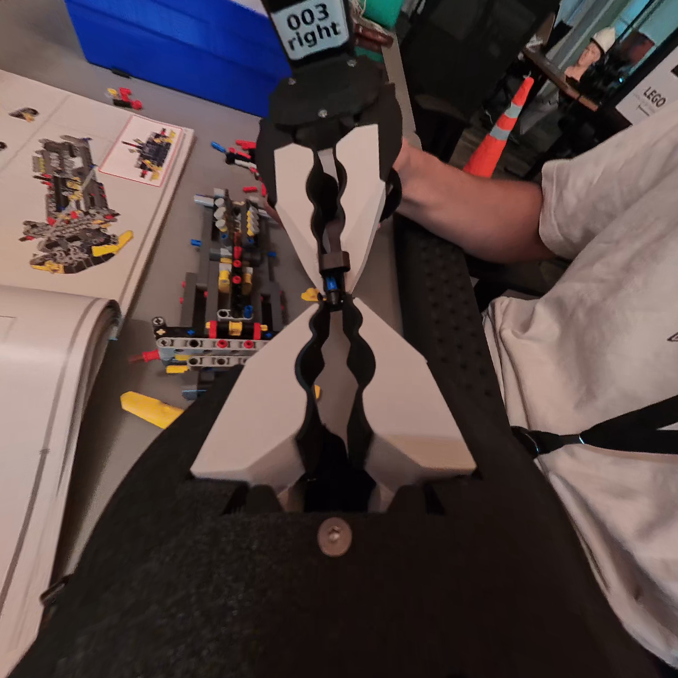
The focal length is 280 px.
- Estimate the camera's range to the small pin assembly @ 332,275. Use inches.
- 5.7 inches
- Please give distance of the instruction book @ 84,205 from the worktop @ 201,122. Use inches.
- 7.8 inches
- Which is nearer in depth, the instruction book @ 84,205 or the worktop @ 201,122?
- The instruction book
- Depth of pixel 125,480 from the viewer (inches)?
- 2.5 inches
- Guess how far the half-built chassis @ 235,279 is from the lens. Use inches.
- 7.9 inches
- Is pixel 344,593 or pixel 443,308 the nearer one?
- Pixel 344,593
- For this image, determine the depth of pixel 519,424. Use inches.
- 10.9 inches
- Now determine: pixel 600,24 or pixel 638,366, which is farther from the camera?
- Pixel 600,24
